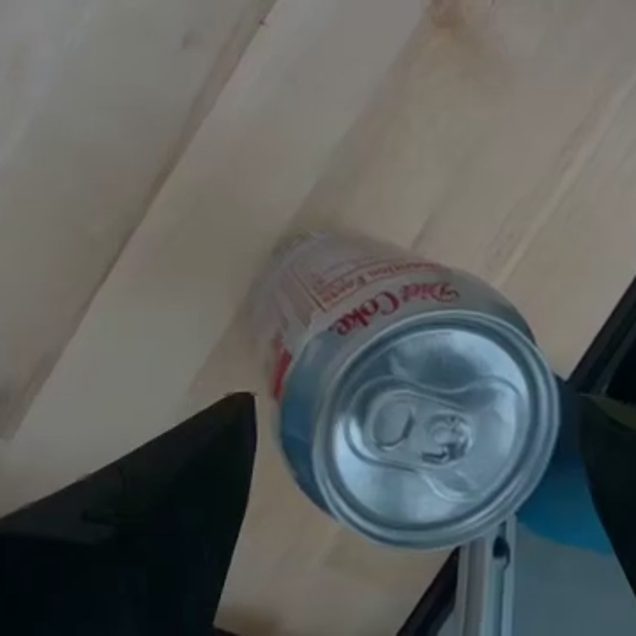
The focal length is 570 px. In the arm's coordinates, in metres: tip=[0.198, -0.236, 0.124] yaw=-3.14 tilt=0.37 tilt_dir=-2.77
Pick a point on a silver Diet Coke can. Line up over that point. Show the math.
Silver Diet Coke can: pixel (414, 387)
Where the gripper would land: (411, 408)
Gap right in the picture ≈ 0.001 m
Gap up in the picture ≈ 0.004 m
Picture right, in the arm's axes = (cos(yaw), sin(yaw)) = (cos(-3.14), sin(-3.14)) = (-1.000, -0.002)
Picture up, in the arm's axes = (-sin(yaw), cos(yaw)) = (0.002, -1.000)
Move = gap right · picture right + gap up · picture up = 0.001 · (-1.000, -0.002) + 0.004 · (0.002, -1.000) = (-0.001, -0.004) m
New position = tip + move = (0.198, -0.236) + (-0.001, -0.004) = (0.197, -0.240) m
Length of the move = √((-0.001)² + (-0.004)²) = 0.004 m
Lined up before the move (within 0.02 m)? 0.004 < 0.02, so yes
